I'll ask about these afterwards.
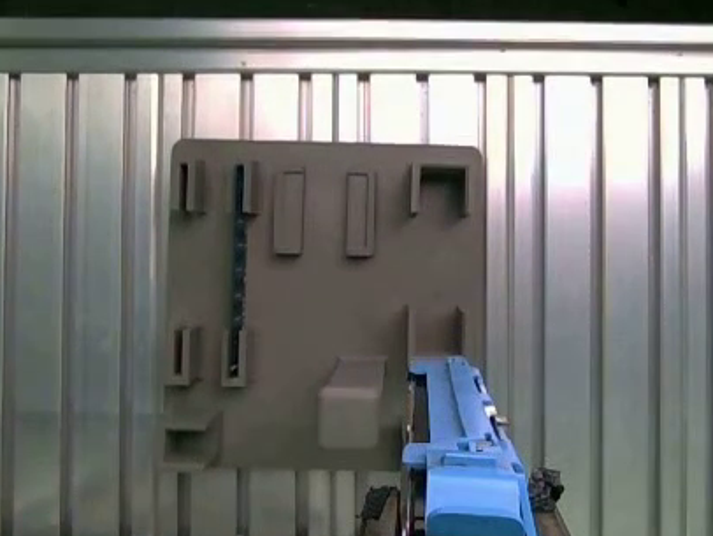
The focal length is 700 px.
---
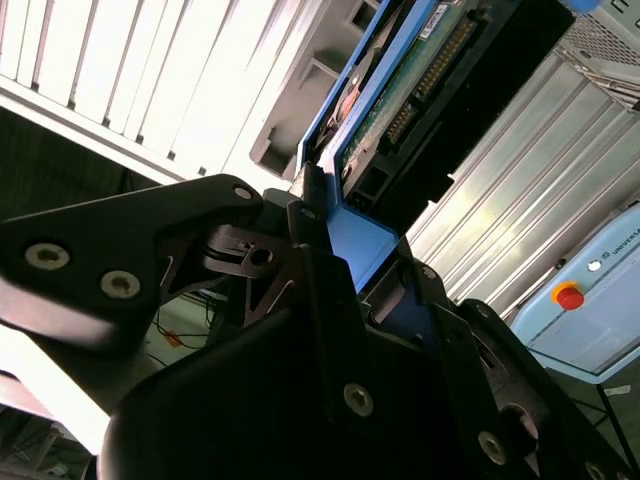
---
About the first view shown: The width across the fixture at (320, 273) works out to 0.210 meters.
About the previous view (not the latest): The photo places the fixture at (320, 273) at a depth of 0.458 meters.
